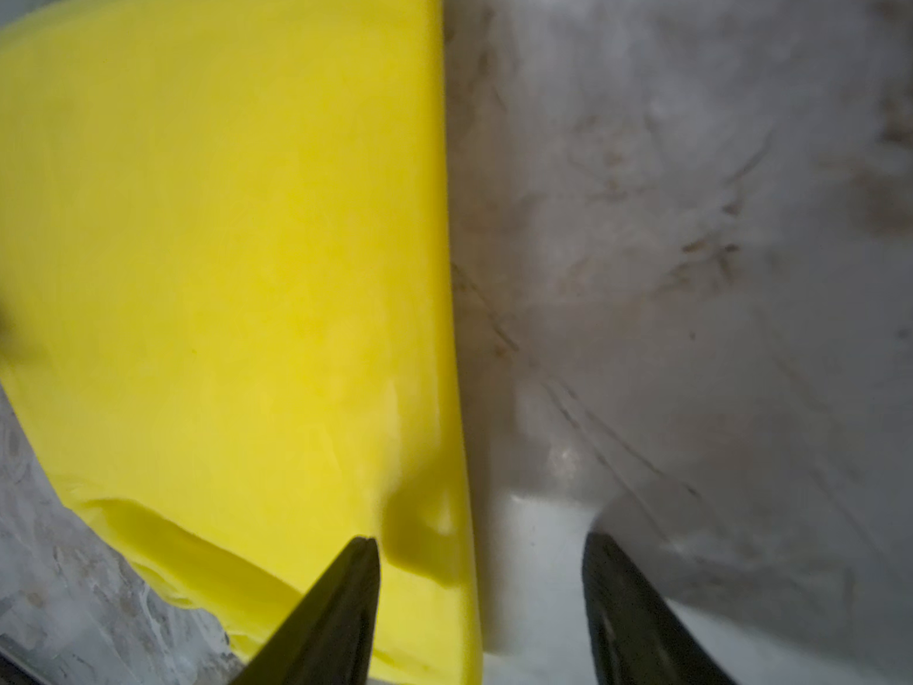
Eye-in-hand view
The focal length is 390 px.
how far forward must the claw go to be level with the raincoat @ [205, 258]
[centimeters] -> Roughly 3.7 centimeters ahead of the tips.
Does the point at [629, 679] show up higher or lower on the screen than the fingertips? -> The point at [629, 679] is lower in the shot.
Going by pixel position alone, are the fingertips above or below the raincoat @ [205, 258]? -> In the frame, the fingertips are below the raincoat @ [205, 258].
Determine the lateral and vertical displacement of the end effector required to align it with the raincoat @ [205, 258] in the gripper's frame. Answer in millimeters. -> Shift 74 millimeters left and 58 millimeters up.
